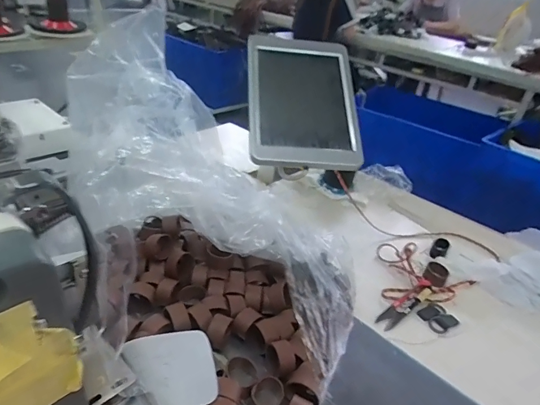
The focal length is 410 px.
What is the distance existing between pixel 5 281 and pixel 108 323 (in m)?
0.253

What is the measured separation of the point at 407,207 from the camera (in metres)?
0.747

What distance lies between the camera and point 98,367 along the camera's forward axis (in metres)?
0.352

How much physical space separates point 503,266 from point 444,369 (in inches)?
7.84

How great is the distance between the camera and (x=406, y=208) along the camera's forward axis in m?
0.748

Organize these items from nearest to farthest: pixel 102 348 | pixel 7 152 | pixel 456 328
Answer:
1. pixel 7 152
2. pixel 102 348
3. pixel 456 328

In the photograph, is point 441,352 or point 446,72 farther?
point 446,72

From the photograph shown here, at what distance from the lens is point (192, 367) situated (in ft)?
1.199

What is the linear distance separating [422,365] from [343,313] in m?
0.103

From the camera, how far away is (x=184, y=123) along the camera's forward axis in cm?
44.6

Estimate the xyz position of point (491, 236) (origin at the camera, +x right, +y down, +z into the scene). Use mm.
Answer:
(357, 55, 685)

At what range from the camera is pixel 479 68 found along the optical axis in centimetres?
231.4

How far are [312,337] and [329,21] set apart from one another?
99.55 inches

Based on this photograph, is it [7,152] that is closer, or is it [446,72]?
[7,152]

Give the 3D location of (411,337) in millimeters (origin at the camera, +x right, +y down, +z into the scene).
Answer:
(166, 160, 493)

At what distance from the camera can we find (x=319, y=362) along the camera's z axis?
0.392 m

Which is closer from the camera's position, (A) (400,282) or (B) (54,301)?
(B) (54,301)

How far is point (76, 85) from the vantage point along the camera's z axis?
0.438 meters

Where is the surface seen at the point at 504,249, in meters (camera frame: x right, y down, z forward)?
(0.370, 0.074, 0.674)

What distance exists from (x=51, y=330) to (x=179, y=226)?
36.0 cm

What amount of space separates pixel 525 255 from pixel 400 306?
0.245 m

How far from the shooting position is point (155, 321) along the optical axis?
1.339 ft

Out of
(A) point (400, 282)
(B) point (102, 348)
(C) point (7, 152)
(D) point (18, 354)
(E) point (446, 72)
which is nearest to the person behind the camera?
(D) point (18, 354)
